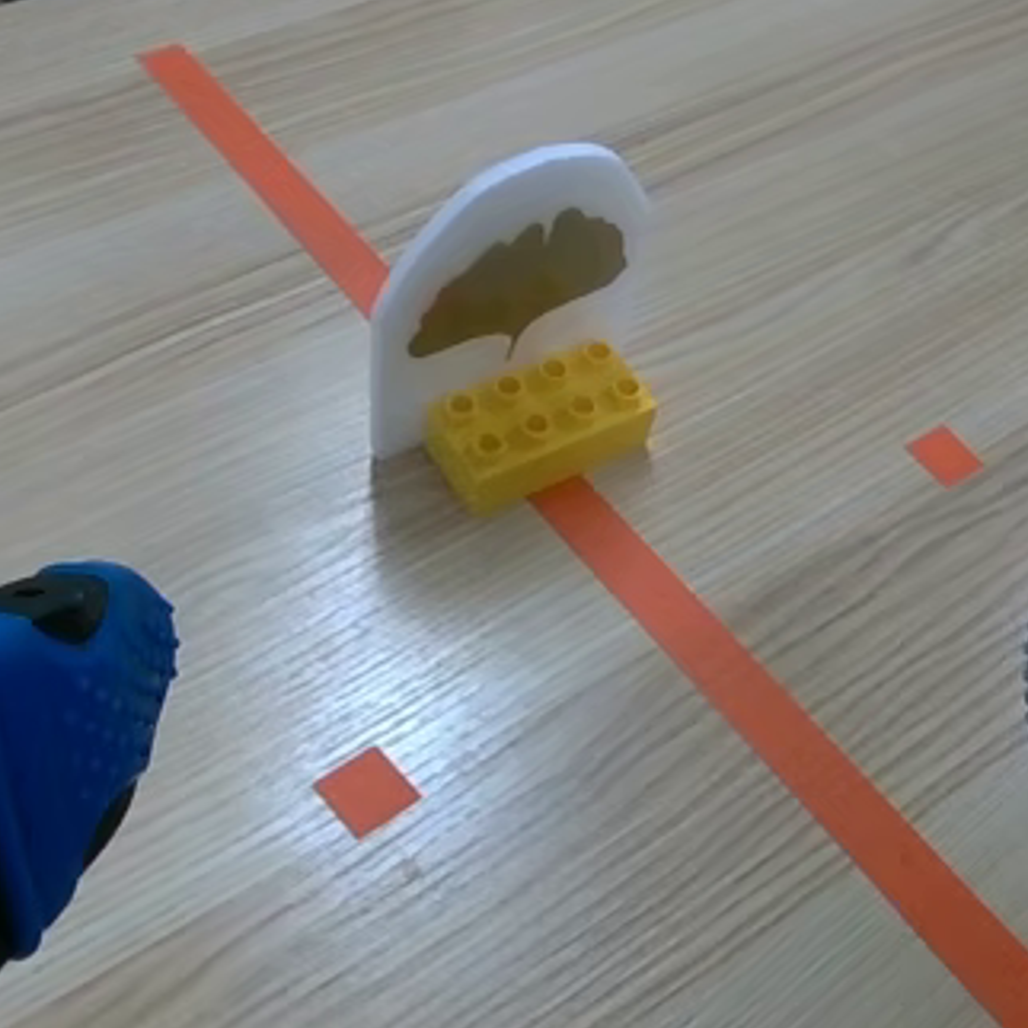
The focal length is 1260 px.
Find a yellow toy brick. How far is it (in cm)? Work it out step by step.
Location: (515, 432)
Endpoints: (441, 465), (641, 380)
Size in pixels = sqrt((641 - 441)^2 + (465 - 380)^2) = 217 px
Real size ≈ 6.8 cm
Depth = focal length * real size / size in pixels = 1260 * 6.8 / 217 = 39.5 cm
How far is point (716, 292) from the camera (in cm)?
44.5
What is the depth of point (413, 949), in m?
0.298
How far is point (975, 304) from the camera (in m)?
0.451
